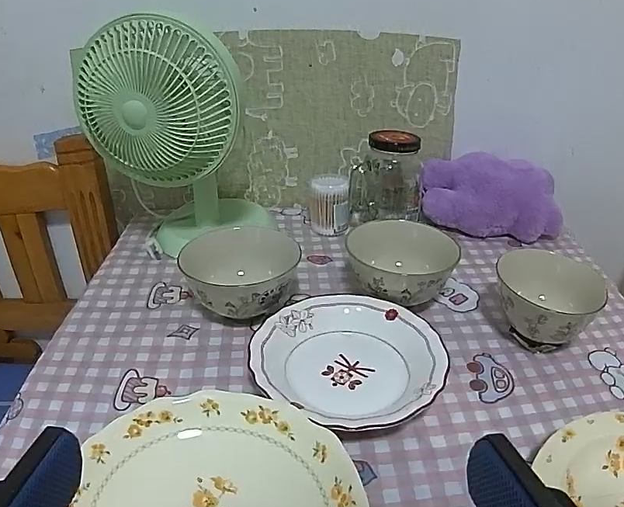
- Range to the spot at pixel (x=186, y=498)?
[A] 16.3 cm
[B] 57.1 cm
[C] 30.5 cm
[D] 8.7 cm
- [C]
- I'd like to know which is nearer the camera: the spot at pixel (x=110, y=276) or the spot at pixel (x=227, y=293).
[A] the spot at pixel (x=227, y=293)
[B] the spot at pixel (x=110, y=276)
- [A]
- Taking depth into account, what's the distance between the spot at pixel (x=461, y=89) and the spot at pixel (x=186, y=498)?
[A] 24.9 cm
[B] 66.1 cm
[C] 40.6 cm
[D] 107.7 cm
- [B]
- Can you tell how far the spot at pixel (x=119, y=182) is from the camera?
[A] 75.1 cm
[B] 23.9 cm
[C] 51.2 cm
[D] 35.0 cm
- [A]
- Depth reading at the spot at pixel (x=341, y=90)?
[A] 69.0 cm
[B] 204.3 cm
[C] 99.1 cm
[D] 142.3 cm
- [A]
